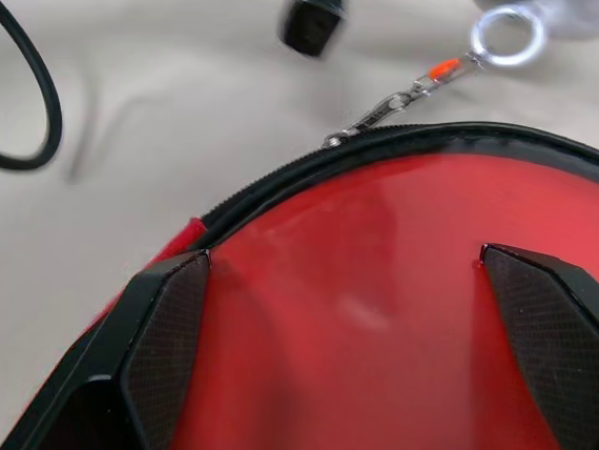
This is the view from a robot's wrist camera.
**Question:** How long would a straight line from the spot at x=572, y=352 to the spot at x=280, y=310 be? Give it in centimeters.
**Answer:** Approximately 5.9 cm.

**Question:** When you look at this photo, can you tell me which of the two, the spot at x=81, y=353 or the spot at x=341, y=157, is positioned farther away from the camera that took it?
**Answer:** The spot at x=341, y=157, I'd say.

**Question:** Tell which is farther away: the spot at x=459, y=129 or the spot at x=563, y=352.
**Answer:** That would be the spot at x=459, y=129.

